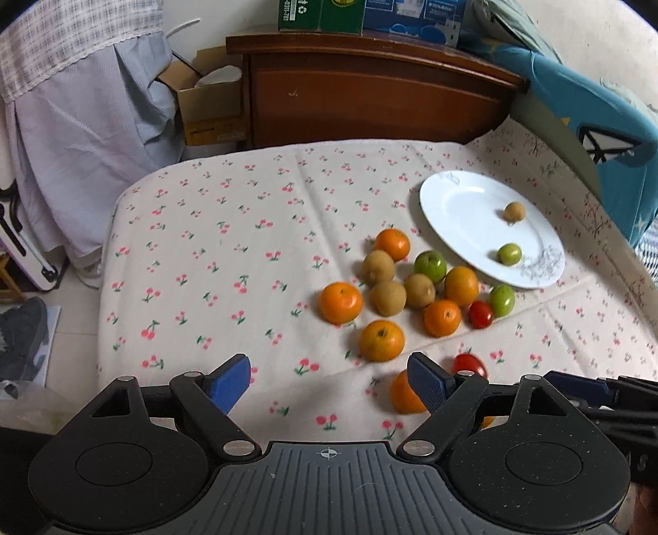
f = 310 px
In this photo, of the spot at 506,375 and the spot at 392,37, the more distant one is the spot at 392,37.
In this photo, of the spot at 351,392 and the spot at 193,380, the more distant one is the spot at 351,392.
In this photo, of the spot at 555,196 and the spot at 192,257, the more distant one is the spot at 555,196.
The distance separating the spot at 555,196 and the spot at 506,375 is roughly 12.5 inches.
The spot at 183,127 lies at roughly 21.3 inches from the camera.
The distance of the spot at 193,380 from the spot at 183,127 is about 24.9 inches.
